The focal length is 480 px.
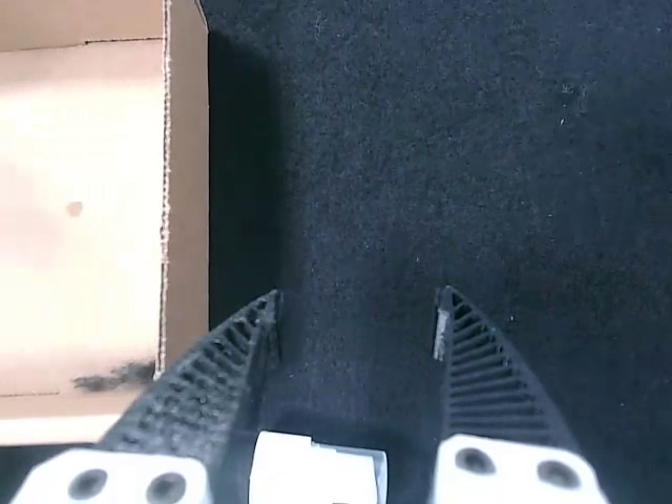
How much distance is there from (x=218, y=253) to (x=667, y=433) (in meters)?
0.168

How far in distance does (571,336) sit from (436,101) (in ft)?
0.325

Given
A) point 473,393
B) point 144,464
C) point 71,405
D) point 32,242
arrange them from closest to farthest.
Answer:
point 144,464
point 473,393
point 71,405
point 32,242

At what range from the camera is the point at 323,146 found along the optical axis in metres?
0.183

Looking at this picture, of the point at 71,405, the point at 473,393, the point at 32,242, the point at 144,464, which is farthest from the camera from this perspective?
the point at 32,242

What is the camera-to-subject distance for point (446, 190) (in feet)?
0.581

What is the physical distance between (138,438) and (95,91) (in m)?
0.162

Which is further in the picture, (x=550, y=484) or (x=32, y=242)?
(x=32, y=242)

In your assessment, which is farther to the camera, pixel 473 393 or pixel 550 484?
pixel 473 393

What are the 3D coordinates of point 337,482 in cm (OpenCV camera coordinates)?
(0.3, 7.9, 16.0)

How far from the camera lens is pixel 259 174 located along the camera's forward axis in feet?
0.600

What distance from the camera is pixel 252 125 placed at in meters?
0.187

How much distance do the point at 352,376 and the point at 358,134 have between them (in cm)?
9.0

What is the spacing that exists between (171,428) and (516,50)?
0.182 meters

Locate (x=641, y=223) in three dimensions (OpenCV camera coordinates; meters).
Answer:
(0.111, -0.008, 0.171)

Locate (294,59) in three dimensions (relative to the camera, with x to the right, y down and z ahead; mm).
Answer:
(-14, -75, 192)

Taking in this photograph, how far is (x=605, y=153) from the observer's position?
0.582 ft

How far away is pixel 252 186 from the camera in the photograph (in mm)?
182

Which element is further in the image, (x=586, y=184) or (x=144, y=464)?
(x=586, y=184)

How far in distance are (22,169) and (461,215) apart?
0.172 m

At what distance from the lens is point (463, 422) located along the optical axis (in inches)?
3.42

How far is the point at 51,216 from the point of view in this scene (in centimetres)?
18.7

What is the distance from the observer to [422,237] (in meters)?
0.174
